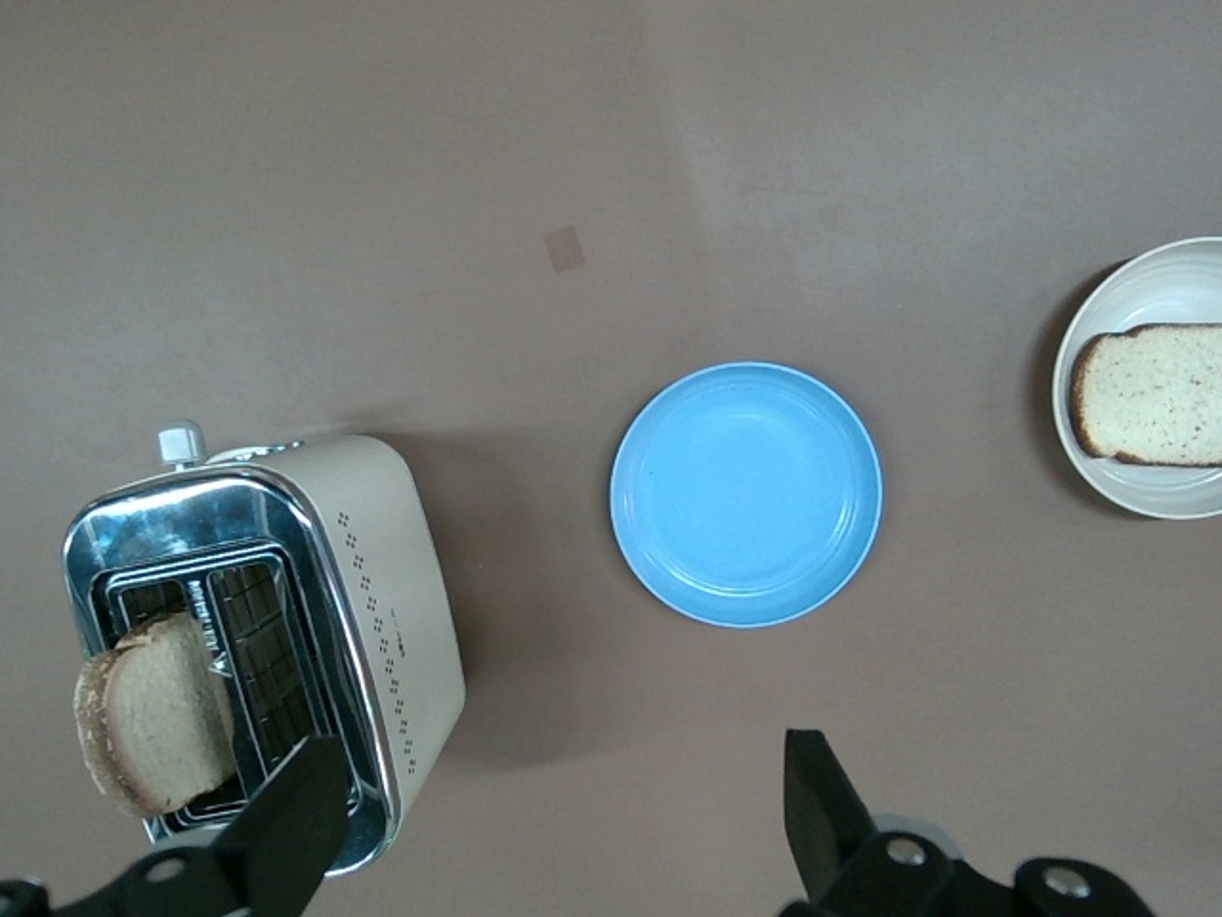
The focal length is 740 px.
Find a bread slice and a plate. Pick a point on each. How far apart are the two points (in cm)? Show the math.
Bread slice: pixel (155, 717), depth ≈ 38.9 cm
Plate: pixel (745, 476), depth ≈ 55.4 cm
Offset in the image plane ≈ 36.3 cm
Depth offset = 55.4 - 38.9 = 16.5 cm
Distance = √(offset in the image plane² + depth offset²) = √(36.3² + 16.5²) = 39.9 cm
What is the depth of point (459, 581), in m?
0.583
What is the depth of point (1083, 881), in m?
0.093
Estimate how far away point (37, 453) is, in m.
0.580
